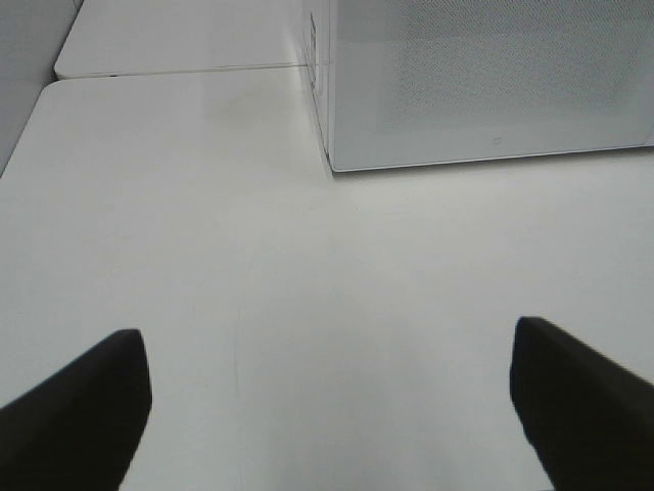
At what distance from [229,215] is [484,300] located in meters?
0.25

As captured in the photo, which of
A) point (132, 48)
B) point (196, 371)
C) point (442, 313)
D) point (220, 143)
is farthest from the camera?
point (132, 48)

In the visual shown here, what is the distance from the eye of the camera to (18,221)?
0.50 metres

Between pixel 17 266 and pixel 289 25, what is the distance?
1.690 ft

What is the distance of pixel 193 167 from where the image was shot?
55.3 cm

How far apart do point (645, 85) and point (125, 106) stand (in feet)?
1.89

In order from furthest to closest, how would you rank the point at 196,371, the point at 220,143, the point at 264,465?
the point at 220,143 → the point at 196,371 → the point at 264,465

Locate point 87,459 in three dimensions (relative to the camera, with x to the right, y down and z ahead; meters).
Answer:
(-0.043, 0.043, 0.093)

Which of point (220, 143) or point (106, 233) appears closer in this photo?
point (106, 233)

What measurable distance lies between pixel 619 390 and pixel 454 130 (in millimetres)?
450

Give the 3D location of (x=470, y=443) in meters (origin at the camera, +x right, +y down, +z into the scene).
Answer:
(0.101, 0.153, 0.354)

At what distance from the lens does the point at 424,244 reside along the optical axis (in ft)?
1.57

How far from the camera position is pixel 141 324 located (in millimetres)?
419

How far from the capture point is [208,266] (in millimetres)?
460

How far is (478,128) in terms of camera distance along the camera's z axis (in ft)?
1.68

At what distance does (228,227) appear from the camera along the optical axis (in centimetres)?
49.3

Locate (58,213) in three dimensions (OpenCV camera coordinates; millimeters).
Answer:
(-264, -10, 505)

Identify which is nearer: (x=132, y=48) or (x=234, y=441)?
(x=234, y=441)

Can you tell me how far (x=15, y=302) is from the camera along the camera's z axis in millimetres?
433

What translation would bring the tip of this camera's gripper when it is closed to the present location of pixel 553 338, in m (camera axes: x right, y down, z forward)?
(0.047, -0.008, -0.016)

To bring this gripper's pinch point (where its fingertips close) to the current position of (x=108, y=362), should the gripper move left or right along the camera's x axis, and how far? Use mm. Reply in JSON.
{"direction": "left", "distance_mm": 43}

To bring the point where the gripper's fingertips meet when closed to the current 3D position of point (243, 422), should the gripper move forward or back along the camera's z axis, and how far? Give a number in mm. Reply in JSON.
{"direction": "forward", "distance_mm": 243}

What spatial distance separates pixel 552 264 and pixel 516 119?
150 mm

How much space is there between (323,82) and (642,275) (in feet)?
1.14

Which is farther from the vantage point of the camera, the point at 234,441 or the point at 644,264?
the point at 644,264

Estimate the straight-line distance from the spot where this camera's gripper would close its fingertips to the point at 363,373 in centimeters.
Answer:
28.3

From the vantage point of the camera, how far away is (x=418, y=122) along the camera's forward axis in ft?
1.63
